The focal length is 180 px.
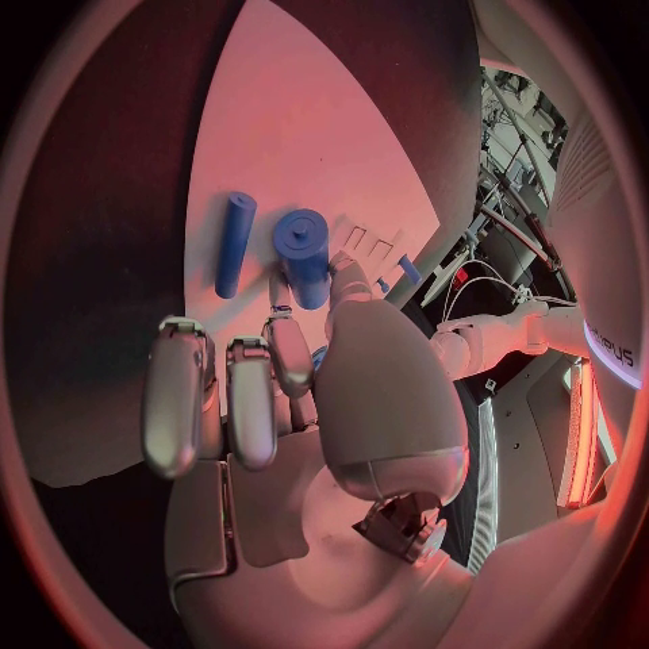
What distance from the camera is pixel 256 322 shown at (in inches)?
6.48

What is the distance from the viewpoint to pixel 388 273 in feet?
0.924

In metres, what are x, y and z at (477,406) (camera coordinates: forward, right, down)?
(2.175, 2.550, 1.063)

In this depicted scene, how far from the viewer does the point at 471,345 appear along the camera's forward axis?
0.319 metres

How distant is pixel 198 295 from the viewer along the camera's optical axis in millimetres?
103

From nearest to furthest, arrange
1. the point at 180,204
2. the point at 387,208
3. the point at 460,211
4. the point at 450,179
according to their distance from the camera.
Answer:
the point at 180,204
the point at 387,208
the point at 450,179
the point at 460,211

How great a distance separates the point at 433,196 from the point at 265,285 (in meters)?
0.242

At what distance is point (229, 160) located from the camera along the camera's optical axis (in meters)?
0.064

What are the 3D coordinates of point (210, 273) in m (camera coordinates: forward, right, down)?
(0.099, -0.067, -0.025)

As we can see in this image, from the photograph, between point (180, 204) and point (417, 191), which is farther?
point (417, 191)

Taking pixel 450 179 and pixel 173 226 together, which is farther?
pixel 450 179

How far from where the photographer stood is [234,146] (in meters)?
0.061

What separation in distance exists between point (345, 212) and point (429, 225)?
21.6 centimetres

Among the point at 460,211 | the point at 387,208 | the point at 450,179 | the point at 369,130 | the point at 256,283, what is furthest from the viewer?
the point at 460,211

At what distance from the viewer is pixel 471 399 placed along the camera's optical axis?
2.111m

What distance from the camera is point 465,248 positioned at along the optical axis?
3.574 ft

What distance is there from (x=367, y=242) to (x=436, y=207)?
184 millimetres

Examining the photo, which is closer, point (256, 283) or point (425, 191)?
point (256, 283)

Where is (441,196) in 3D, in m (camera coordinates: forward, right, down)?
(0.219, 0.188, -0.158)

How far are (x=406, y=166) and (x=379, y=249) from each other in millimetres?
70

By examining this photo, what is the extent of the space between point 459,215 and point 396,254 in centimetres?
28.2

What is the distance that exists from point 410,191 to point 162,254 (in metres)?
0.218

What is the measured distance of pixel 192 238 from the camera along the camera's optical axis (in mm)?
78
